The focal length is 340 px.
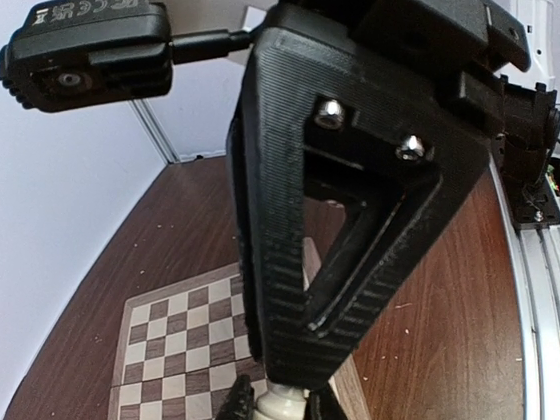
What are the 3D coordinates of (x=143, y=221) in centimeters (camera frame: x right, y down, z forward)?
(-28.0, 2.3, 65.5)

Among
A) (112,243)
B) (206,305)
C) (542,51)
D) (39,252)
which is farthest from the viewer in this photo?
(112,243)

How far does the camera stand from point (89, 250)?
24.79 inches

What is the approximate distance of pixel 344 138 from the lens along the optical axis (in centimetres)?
7.7

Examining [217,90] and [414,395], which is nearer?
[414,395]

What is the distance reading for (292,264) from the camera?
74mm

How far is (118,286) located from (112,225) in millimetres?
216

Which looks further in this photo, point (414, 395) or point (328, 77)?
point (414, 395)

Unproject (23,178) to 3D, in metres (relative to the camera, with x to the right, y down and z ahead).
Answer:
(-0.479, -0.061, 0.504)

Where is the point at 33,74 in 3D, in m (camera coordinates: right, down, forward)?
(-0.070, -0.039, 0.073)

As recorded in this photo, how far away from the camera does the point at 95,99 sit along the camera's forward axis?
0.094 m

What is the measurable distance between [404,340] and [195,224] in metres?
0.401

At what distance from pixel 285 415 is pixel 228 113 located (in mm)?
737

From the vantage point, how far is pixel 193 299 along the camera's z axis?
0.412 m

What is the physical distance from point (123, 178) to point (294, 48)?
76.1 centimetres

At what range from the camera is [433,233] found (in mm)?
78

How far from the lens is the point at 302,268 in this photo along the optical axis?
7.4 centimetres

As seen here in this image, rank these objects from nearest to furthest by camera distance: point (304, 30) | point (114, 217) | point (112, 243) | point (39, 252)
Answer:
point (304, 30)
point (39, 252)
point (112, 243)
point (114, 217)

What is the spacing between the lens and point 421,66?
0.071m

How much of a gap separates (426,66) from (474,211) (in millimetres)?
390

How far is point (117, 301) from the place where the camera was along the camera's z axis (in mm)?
497

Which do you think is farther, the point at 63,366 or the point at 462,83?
the point at 63,366

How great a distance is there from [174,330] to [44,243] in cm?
36.6
